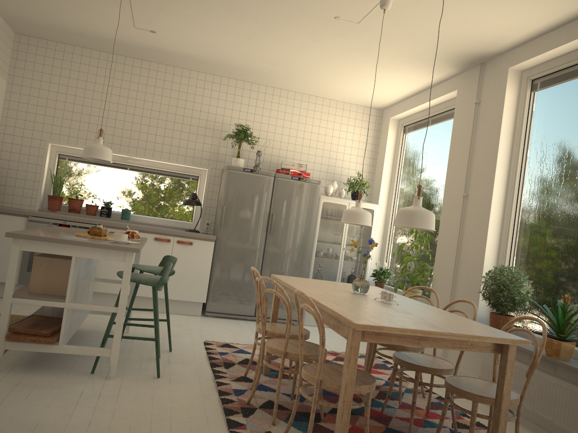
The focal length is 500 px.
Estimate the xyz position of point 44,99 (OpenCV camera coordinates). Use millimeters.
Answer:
(-2810, -1306, 5763)

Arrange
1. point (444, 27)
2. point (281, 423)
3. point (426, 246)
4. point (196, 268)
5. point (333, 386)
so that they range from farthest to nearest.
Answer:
point (196, 268)
point (426, 246)
point (444, 27)
point (281, 423)
point (333, 386)

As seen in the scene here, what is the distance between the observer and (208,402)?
3.08 meters

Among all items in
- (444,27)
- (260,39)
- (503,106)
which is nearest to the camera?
(444,27)

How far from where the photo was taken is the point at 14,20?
5.25m

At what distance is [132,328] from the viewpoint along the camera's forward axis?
15.4ft

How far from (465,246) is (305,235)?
2032 millimetres

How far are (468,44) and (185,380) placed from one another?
3523 mm

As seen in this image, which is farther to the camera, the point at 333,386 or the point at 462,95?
the point at 462,95

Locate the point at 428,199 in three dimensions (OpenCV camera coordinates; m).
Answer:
(1.56, -0.15, 5.62)

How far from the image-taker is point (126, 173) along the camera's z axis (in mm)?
6145

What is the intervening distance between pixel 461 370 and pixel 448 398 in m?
1.64

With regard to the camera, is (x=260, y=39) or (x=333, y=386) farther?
(x=260, y=39)

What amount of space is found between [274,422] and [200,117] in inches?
167

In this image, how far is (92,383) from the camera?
3.12 m

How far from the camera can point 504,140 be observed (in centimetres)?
426

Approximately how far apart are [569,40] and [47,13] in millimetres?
4659

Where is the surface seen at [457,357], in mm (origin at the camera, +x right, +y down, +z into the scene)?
(1474, 1264, 4378)

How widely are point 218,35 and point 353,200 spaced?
8.29ft

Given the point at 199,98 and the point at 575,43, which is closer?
the point at 575,43

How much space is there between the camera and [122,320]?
3.25 m

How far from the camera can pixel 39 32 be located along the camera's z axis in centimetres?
556

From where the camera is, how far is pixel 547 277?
3.74 meters
